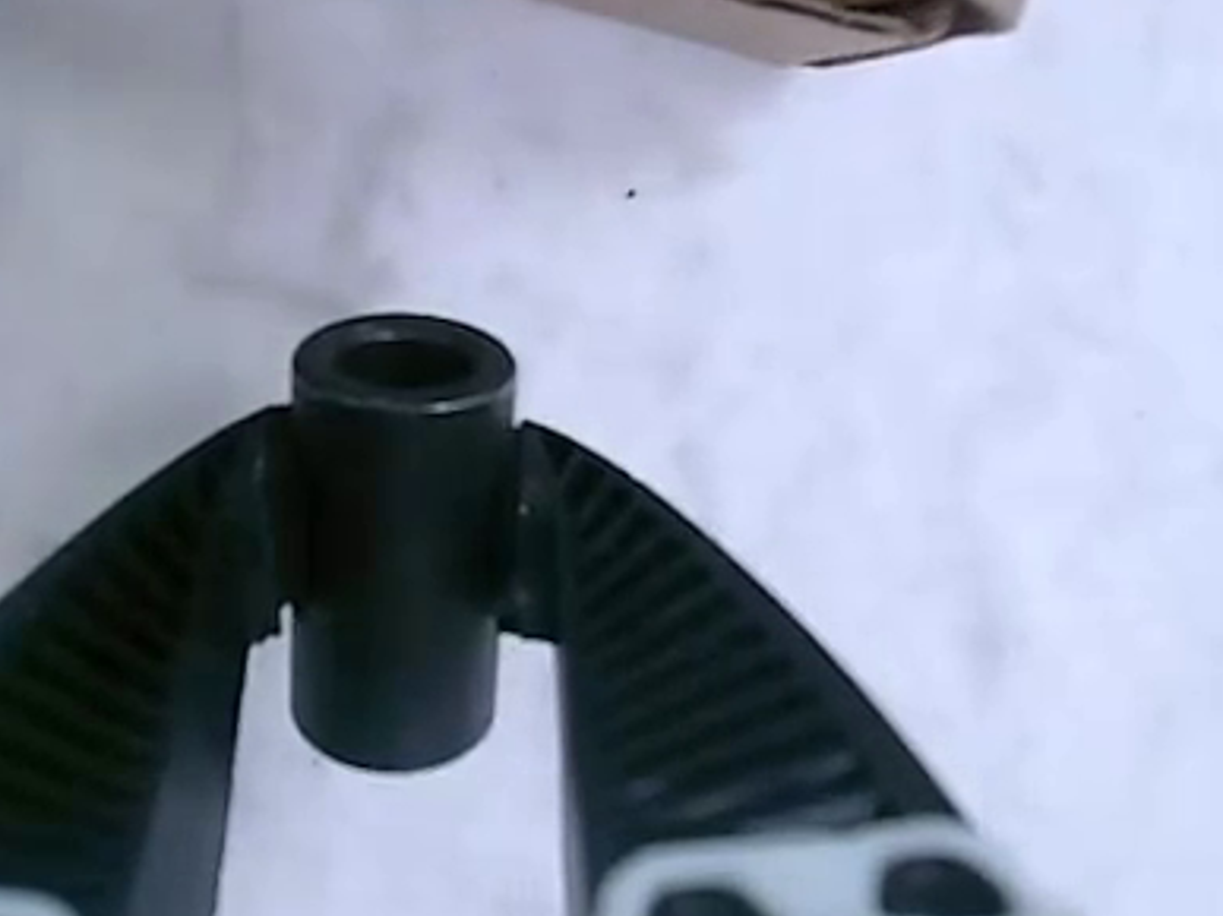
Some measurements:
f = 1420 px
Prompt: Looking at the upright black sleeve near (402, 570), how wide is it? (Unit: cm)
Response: 2.1 centimeters

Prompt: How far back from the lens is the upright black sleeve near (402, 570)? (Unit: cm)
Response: 12.4 centimeters

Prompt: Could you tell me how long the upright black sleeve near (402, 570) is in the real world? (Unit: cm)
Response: 4.2 centimeters

